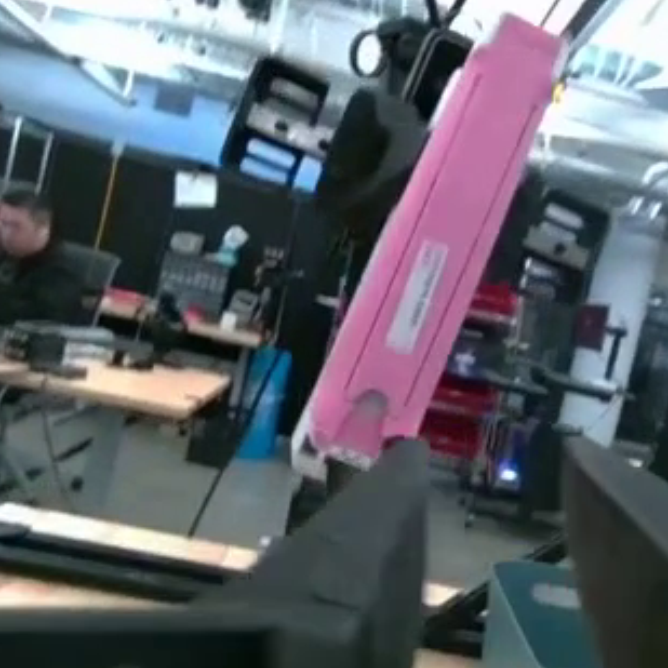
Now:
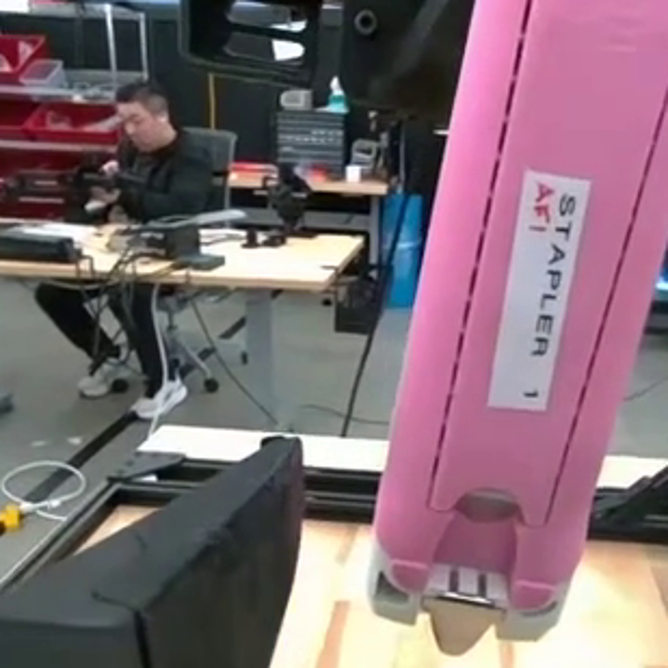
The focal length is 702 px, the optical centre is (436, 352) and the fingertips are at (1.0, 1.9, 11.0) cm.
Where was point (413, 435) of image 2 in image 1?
[344, 363]
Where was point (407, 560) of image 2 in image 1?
[322, 428]
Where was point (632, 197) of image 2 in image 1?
[466, 256]
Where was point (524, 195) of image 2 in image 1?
[421, 248]
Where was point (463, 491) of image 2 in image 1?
[363, 388]
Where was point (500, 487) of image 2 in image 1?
[380, 397]
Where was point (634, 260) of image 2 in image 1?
[463, 285]
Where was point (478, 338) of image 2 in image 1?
[388, 309]
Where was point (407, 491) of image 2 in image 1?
[333, 386]
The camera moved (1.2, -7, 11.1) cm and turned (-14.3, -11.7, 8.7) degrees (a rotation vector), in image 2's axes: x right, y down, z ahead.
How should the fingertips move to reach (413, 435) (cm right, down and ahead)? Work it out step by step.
Same point in image 1: (344, 363)
Lens distortion: small
With the camera's turn undone = (344, 363) rotated by (14.3, 11.7, -8.7) degrees = (477, 188)
Shift in y = 188 - 435 = -247 px
Pixels from centre = 188 - 352 = -164 px
Depth = (focal length * move down - pixels from centre * move ahead) / shift = (702 * (-7) - (-164) * 11.1) / (-247) = (-4914 - (-1820.4)) / (-247) = -3093.6 / (-247) = 12.5 cm
Right of the camera = (x - centre x) * depth / focal length = (413 - 436) * 12.5 / 702 = -0.4 cm
Down from the camera = (y - centre y) * depth / focal length = (435 - 352) * 12.5 / 702 = 1.5 cm
Offset = (right, down, depth) - fingertips = (-0.4, 1.5, 12.5) - (1.0, 1.9, 11.0) = (-1.4, -0.4, 1.5) cm
Is that point where the fingertips would close? no
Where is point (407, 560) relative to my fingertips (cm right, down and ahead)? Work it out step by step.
Same point in image 1: (322, 428)
Lens distortion: small
With the camera's turn undone = (322, 428) rotated by (14.3, 11.7, -8.7) degrees = (466, 257)
Shift in y = 257 - 560 = -303 px
Pixels from centre = 257 - 352 = -95 px
Depth = (focal length * move down - pixels from centre * move ahead) / shift = (702 * (-7) - (-95) * 11.1) / (-303) = (-4914 - (-1054.5)) / (-303) = -3859.5 / (-303) = 12.7 cm
Right of the camera = (x - centre x) * depth / focal length = (407 - 436) * 12.7 / 702 = -0.5 cm
Down from the camera = (y - centre y) * depth / focal length = (560 - 352) * 12.7 / 702 = 3.8 cm
Offset = (right, down, depth) - fingertips = (-0.5, 3.8, 12.7) - (1.0, 1.9, 11.0) = (-1.5, 1.9, 1.7) cm
Is that point where the fingertips would close? no
